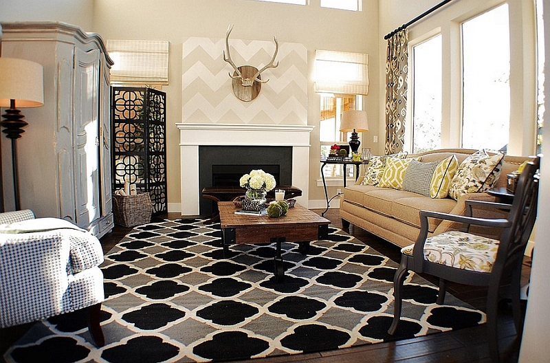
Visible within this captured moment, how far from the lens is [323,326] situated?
203cm

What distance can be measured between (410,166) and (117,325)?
3161 millimetres

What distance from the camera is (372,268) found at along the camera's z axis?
303cm

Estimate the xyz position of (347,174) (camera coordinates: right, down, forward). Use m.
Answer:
(1.23, -0.11, 6.23)

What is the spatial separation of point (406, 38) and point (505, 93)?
188 centimetres

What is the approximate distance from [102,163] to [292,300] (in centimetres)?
259

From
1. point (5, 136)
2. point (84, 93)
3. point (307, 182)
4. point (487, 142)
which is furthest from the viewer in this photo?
point (307, 182)

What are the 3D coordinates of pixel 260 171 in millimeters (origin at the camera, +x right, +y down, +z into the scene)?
(-134, -90, 3340)

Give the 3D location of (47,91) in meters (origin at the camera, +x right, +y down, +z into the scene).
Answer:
(-1.74, -0.69, 2.82)

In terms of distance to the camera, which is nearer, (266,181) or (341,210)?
(266,181)

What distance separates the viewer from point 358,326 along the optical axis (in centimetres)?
203

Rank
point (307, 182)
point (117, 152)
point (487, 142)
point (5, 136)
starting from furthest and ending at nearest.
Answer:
1. point (307, 182)
2. point (117, 152)
3. point (487, 142)
4. point (5, 136)

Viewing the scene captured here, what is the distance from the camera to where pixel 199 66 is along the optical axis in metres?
5.49

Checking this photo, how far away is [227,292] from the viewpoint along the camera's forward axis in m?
2.51

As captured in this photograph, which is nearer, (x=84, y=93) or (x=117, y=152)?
(x=84, y=93)

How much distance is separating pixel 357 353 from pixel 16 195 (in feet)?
8.68

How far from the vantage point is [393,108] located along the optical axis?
5.52m

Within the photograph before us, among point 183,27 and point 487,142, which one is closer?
point 487,142

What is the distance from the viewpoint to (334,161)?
5.15 metres

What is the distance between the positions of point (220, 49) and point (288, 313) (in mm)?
4410

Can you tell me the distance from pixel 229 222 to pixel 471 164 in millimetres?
2029

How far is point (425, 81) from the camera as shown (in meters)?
5.21

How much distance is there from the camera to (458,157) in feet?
11.8
